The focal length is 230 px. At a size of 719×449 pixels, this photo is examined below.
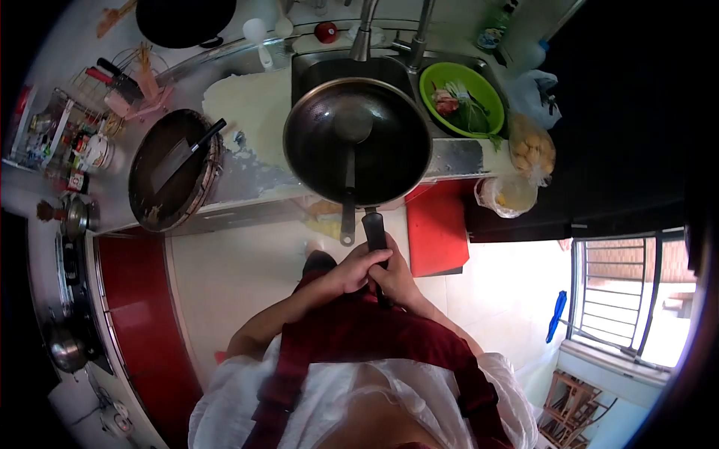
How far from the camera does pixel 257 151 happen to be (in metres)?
0.563

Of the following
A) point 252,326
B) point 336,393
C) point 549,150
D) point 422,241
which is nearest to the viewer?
point 336,393

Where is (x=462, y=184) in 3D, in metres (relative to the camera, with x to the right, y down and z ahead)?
(0.721, -0.226, 1.370)

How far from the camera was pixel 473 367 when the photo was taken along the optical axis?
0.658 ft

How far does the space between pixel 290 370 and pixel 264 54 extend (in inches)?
32.23

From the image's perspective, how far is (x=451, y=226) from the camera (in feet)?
4.302

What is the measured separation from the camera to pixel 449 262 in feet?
4.202

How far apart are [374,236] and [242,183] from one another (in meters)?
0.375

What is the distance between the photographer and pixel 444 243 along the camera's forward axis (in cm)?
129.6

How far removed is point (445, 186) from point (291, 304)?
4.034 ft

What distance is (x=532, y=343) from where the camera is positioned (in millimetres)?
1246

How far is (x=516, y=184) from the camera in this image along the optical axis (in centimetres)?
67.6

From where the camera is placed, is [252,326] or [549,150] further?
[549,150]

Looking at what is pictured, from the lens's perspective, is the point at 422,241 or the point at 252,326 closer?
the point at 252,326

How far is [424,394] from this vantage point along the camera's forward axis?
0.564 ft

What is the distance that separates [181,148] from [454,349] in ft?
2.468

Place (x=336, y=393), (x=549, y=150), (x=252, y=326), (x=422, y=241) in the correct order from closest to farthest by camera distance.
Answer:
(x=336, y=393), (x=252, y=326), (x=549, y=150), (x=422, y=241)

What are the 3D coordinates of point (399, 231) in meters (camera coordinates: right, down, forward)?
(0.273, 0.065, 1.305)

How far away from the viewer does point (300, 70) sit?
61.2 cm

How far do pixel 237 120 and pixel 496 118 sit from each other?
0.842 metres

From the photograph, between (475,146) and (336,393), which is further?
(475,146)

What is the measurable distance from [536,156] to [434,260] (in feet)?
2.935

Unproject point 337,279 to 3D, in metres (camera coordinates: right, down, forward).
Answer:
(-0.023, 0.101, 0.383)
